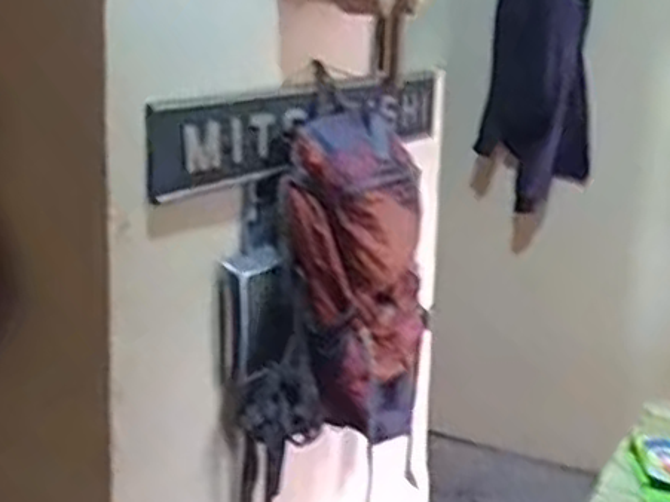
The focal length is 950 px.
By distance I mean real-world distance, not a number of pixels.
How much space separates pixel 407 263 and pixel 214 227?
431 mm

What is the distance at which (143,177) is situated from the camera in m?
1.428

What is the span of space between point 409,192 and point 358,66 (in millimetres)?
301

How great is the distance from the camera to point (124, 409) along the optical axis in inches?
58.35

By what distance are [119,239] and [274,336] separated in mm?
370

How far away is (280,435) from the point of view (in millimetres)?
1669

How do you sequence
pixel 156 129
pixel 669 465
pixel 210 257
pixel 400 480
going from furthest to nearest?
1. pixel 400 480
2. pixel 210 257
3. pixel 156 129
4. pixel 669 465

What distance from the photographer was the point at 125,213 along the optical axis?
1432 mm

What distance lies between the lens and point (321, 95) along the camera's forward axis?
5.889ft

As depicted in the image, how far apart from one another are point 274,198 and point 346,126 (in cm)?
28.7

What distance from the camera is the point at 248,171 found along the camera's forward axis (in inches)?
63.49

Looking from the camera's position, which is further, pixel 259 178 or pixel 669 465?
pixel 259 178

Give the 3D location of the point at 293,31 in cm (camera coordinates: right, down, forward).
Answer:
(-7.4, -39.1, 169.4)

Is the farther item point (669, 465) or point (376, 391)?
point (376, 391)

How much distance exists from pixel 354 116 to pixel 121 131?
627mm

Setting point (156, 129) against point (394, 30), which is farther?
point (394, 30)

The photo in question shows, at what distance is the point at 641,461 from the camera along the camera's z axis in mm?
844

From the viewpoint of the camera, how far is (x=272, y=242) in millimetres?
1681

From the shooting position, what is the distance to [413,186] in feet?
5.924

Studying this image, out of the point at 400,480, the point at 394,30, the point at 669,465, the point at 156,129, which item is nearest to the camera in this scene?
the point at 669,465

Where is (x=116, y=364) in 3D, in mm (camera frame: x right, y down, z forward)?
(-331, 172, 1441)

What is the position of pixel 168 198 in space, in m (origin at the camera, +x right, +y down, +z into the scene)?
(-0.253, -0.080, 1.448)

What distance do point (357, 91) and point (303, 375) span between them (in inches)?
23.37
